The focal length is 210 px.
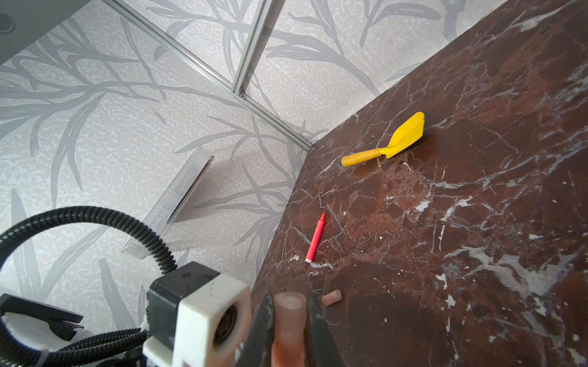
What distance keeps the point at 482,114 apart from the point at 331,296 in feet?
1.142

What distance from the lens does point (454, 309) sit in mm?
216

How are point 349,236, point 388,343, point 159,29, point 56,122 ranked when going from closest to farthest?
point 388,343, point 349,236, point 56,122, point 159,29

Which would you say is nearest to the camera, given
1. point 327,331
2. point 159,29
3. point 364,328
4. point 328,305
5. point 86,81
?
point 327,331

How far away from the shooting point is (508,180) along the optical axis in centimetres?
23.1

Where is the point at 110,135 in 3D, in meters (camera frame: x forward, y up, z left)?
(0.671, 0.152, 0.572)

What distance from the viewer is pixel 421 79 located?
46.0 centimetres

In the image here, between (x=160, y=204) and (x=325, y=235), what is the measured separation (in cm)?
46.7

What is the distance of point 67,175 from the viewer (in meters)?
0.609

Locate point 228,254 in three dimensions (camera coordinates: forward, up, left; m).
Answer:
(0.754, -0.238, 0.210)

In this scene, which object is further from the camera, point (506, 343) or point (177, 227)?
point (177, 227)

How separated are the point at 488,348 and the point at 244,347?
0.796 ft

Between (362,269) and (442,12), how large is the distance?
52.6 centimetres

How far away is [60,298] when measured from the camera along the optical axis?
0.554 meters

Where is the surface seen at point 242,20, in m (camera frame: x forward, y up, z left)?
(0.626, 0.469, 0.132)

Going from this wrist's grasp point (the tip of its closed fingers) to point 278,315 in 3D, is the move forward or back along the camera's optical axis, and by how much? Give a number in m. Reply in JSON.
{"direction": "back", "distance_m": 0.017}

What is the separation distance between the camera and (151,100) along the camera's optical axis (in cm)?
74.4

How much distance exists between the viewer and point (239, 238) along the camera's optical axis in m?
0.781

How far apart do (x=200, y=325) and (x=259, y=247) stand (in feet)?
2.420

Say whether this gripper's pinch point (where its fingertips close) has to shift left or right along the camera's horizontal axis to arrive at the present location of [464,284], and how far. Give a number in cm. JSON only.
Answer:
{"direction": "right", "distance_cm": 19.1}

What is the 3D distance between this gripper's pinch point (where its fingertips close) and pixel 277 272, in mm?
540

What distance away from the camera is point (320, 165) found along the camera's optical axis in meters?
0.722

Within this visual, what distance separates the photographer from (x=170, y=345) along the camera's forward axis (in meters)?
0.103

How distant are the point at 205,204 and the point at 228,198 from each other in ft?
0.285

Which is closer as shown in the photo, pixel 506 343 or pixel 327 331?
pixel 327 331

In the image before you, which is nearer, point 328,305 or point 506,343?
point 506,343

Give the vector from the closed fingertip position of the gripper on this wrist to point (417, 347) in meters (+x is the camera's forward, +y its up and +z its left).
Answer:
(0.132, -0.117, -0.146)
